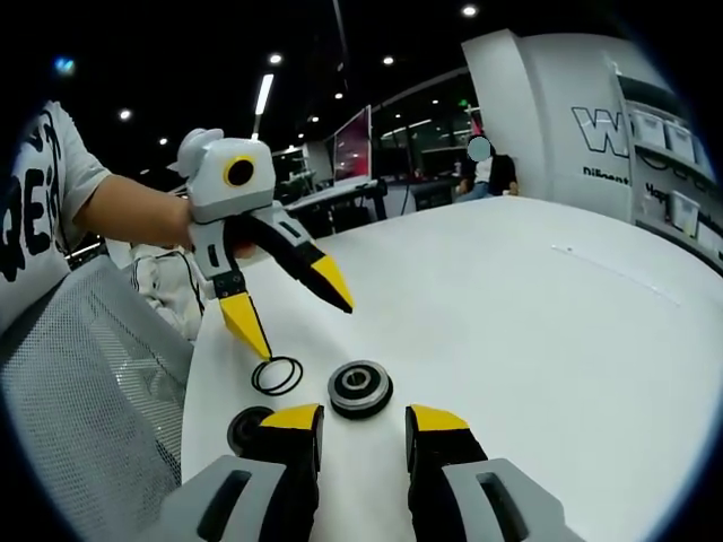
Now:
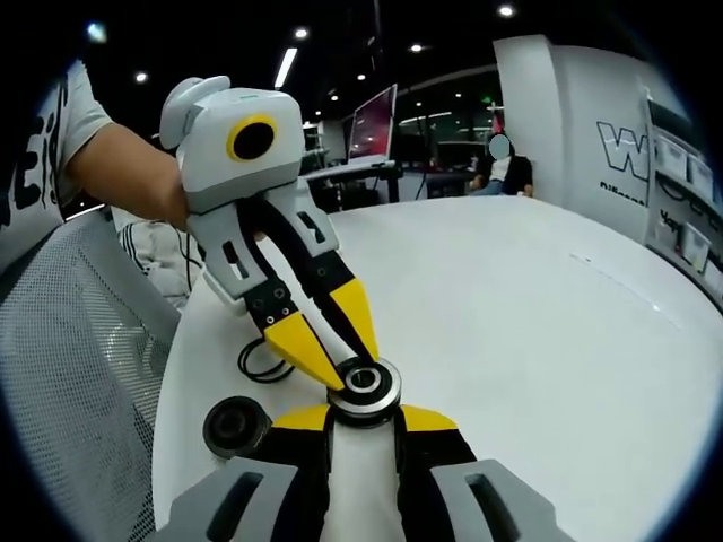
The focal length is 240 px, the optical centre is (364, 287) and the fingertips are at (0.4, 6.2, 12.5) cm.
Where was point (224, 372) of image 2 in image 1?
[239, 388]
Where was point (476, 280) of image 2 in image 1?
[458, 285]
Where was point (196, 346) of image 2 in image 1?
[210, 367]
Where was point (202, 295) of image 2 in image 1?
[211, 319]
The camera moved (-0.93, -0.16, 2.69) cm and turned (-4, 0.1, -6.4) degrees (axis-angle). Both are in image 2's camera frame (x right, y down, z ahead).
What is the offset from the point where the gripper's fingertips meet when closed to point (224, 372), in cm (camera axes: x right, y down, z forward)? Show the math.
Same point in image 1: (239, 388)
Lens distortion: too large to triangulate
Depth ≈ 15.6 cm
Right of the camera ≈ -10.9 cm
Down from the camera ≈ 6.6 cm
From the fingertips = (right, down, depth) - fingertips = (-10.9, 6.6, 15.6) - (0.4, 6.2, 12.5) = (-11.3, 0.4, 3.1) cm
Between the fingers? no
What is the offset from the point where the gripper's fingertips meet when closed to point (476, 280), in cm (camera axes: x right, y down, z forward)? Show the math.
Same point in image 1: (458, 285)
Lens distortion: too large to triangulate
Depth ≈ 24.6 cm
Right of the camera ≈ 12.5 cm
Down from the camera ≈ -0.8 cm
From the fingertips = (right, down, depth) - fingertips = (12.5, -0.8, 24.6) - (0.4, 6.2, 12.5) = (12.1, -7.0, 12.1) cm
Between the fingers? no
